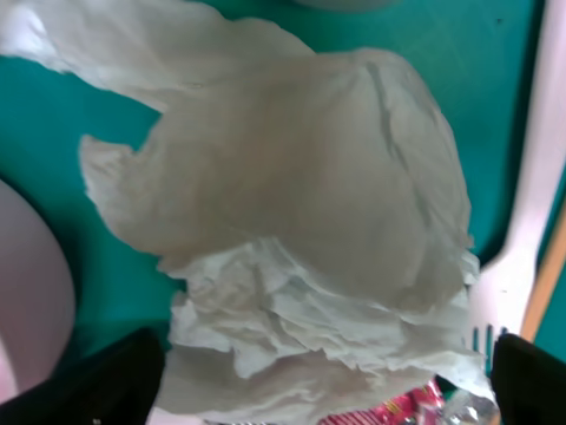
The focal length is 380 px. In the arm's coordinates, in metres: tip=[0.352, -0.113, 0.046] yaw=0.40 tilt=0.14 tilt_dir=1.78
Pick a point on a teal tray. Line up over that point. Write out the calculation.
Teal tray: pixel (25, 108)
Going straight down, the gripper lands at: (324, 329)
Gap right in the picture ≈ -0.096 m
Gap up in the picture ≈ 0.055 m
Picture right, in the arm's axes = (cos(yaw), sin(yaw)) = (cos(0.40), sin(0.40)) = (0.921, 0.389)
Picture up, in the arm's axes = (-sin(yaw), cos(yaw)) = (-0.389, 0.921)
Move = gap right × picture right + gap up × picture up = -0.096 × (0.921, 0.389) + 0.055 × (-0.389, 0.921) = (-0.110, 0.013) m
Goal = tip + move = (0.352, -0.113) + (-0.110, 0.013) = (0.242, -0.100) m
Distance to move = √((-0.110)² + 0.013²) = 0.111 m
Lined up already (within 0.02 m)? 0.111 ≥ 0.02, so no
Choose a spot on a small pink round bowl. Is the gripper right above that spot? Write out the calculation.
Small pink round bowl: pixel (12, 287)
Going straight down, the gripper lands at: (324, 329)
Gap right in the picture ≈ -0.085 m
Gap up in the picture ≈ 0.010 m
Picture right, in the arm's axes = (cos(yaw), sin(yaw)) = (cos(0.40), sin(0.40)) = (0.921, 0.389)
Picture up, in the arm's axes = (-sin(yaw), cos(yaw)) = (-0.389, 0.921)
Move = gap right × picture right + gap up × picture up = -0.085 × (0.921, 0.389) + 0.010 × (-0.389, 0.921) = (-0.082, -0.024) m
Goal = tip + move = (0.352, -0.113) + (-0.082, -0.024) = (0.270, -0.137) m
Distance to move = √((-0.082)² + (-0.024)²) = 0.085 m
Lined up (within 0.02 m)? 0.085 ≥ 0.02, so no
